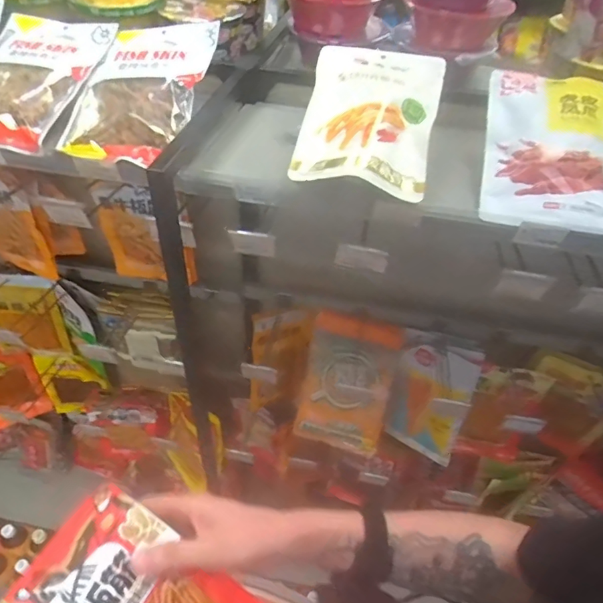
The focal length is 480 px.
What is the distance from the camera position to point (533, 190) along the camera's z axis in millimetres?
555

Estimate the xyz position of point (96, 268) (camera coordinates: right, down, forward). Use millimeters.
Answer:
(-421, -68, 1000)

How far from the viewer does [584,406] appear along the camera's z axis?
96.4cm

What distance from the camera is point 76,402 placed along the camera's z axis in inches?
51.25

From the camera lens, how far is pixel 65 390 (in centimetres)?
127.6

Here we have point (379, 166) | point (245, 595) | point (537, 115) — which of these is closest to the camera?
point (245, 595)

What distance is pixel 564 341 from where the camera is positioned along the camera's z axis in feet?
3.17

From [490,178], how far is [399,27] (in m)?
0.41

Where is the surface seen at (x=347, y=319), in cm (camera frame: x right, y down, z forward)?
(9.3, 3.5, 96.3)

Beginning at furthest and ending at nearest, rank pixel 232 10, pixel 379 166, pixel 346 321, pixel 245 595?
pixel 346 321
pixel 232 10
pixel 379 166
pixel 245 595

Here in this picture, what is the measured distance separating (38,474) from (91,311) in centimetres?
74.4

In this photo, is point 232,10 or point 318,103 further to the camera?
point 232,10

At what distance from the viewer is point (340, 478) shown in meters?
1.17

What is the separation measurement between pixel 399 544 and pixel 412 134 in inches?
17.54

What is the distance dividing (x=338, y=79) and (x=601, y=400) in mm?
794

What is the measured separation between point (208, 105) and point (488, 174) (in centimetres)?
36.4

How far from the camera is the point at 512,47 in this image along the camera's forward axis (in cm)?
203.3

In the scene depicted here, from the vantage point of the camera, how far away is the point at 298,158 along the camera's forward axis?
54.9cm

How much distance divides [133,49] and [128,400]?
779mm

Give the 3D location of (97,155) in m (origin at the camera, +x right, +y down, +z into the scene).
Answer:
(-0.252, -0.180, 0.601)

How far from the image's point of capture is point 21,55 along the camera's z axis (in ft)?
2.15

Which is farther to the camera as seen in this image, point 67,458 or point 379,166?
point 67,458

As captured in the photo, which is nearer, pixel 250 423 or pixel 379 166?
pixel 379 166
